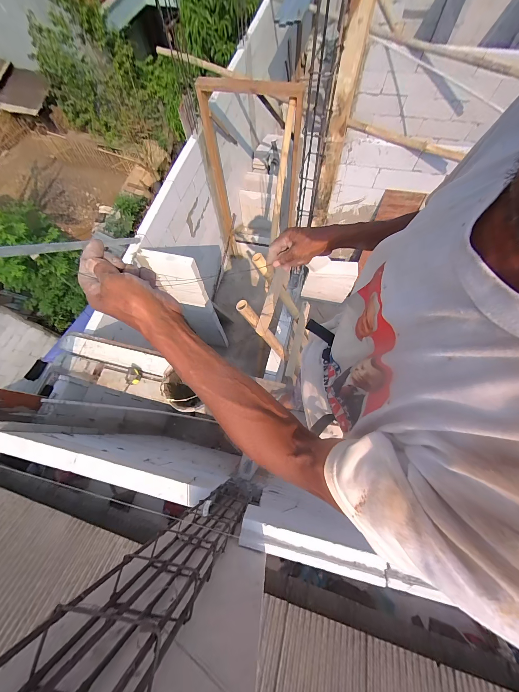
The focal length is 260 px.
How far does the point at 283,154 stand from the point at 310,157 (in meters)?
1.204

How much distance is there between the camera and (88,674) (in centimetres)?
31.6

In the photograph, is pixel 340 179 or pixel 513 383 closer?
pixel 513 383

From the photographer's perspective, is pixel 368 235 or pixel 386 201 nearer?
pixel 368 235

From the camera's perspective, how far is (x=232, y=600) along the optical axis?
1.729 feet

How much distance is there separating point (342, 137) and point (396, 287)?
2257mm

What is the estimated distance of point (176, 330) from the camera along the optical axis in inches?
12.33

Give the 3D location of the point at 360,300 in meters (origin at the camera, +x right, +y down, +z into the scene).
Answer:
(0.143, -0.064, 0.366)

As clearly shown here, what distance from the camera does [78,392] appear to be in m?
1.599

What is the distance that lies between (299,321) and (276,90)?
5.535 ft

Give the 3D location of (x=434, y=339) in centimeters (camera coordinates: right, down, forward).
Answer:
(13.5, -0.5, 20.0)

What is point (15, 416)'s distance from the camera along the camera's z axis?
4.217 ft

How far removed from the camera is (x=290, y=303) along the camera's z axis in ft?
5.117

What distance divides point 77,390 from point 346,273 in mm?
2522

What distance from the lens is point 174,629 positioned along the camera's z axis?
407 millimetres

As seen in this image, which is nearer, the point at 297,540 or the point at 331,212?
the point at 297,540

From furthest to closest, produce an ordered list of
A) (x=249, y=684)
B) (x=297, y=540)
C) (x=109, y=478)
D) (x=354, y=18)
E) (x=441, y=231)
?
(x=354, y=18) → (x=109, y=478) → (x=297, y=540) → (x=249, y=684) → (x=441, y=231)

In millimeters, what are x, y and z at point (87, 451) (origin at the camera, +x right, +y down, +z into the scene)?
(-734, 447, 1104)

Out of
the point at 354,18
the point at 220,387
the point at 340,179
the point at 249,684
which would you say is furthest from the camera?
the point at 340,179

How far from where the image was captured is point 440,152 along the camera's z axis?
1852 mm

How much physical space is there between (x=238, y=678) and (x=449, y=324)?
0.536 m

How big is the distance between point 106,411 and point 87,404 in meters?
0.195

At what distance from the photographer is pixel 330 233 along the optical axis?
49.4cm
